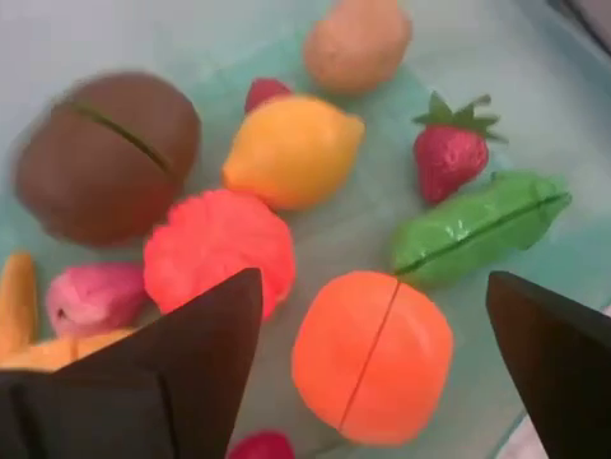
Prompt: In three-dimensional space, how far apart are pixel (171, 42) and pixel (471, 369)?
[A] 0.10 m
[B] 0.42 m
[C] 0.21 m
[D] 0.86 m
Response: [C] 0.21 m

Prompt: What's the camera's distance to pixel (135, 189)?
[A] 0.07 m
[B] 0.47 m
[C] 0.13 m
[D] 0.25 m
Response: [C] 0.13 m

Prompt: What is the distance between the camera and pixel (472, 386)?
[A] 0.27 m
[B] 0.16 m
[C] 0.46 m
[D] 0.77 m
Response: [B] 0.16 m

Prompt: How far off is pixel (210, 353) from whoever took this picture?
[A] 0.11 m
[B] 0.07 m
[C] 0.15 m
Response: [B] 0.07 m

